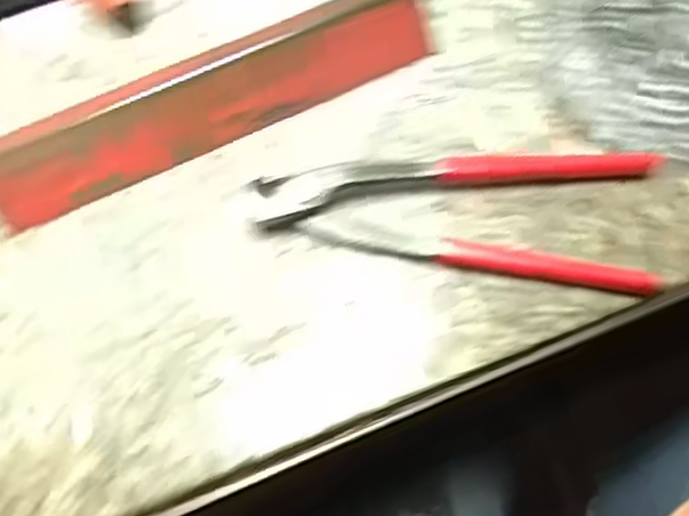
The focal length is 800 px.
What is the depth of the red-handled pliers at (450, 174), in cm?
37.9
